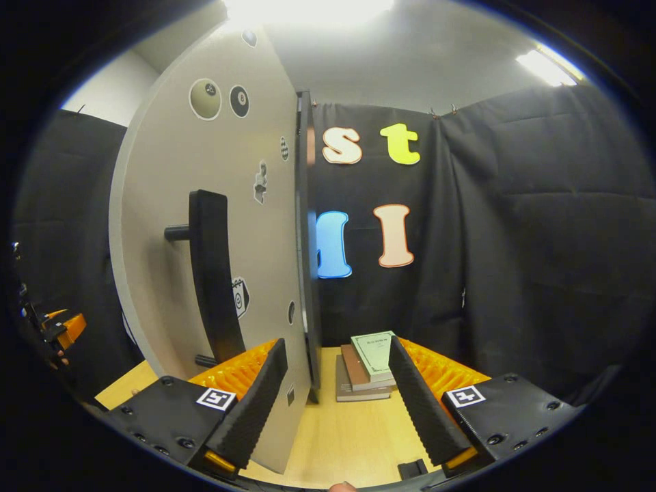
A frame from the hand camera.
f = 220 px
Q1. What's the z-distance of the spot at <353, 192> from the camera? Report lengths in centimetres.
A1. about 86 centimeters

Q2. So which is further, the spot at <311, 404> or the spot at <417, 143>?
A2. the spot at <417, 143>

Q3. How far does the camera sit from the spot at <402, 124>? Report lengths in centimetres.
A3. about 87 centimeters

